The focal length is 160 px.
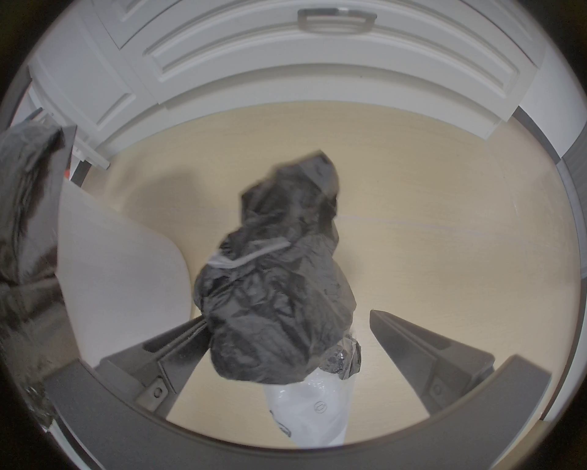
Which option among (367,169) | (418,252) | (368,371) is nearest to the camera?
(368,371)

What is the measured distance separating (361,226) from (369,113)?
0.233 metres

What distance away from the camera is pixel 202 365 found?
0.147 metres

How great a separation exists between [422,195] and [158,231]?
40.4 cm

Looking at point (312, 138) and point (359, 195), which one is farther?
point (312, 138)

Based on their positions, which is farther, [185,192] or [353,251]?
[185,192]

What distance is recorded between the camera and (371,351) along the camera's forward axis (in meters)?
0.132

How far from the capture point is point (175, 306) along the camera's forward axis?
15.6 cm

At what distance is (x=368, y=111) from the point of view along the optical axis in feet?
0.772

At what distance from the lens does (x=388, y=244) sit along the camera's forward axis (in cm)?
16.3

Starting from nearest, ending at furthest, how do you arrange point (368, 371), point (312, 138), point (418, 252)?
1. point (368, 371)
2. point (418, 252)
3. point (312, 138)

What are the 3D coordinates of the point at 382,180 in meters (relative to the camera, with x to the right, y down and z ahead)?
(0.118, -0.073, 0.189)

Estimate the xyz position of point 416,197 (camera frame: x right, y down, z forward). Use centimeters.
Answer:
(16.3, -5.0, 17.5)

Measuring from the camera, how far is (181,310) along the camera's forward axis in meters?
0.162

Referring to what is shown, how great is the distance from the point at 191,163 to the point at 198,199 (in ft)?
0.306

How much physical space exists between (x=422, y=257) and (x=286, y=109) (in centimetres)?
33.5

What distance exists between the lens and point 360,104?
0.796 ft

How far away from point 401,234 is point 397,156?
0.413 ft

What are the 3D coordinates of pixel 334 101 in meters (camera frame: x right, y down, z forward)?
(0.083, -0.267, 0.252)

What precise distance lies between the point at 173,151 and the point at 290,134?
0.880 ft

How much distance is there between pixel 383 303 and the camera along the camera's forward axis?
0.146m

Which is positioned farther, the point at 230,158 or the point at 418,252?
the point at 230,158

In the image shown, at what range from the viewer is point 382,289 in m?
0.150
